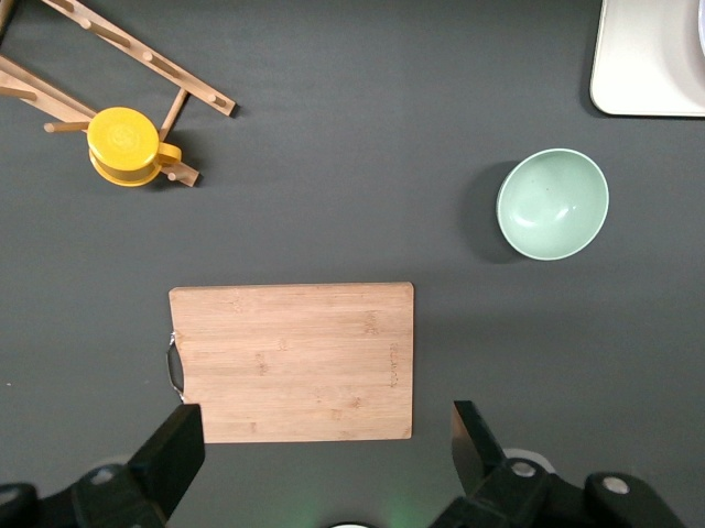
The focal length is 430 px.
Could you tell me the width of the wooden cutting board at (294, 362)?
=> 325 mm
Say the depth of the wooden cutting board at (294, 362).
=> 601 mm
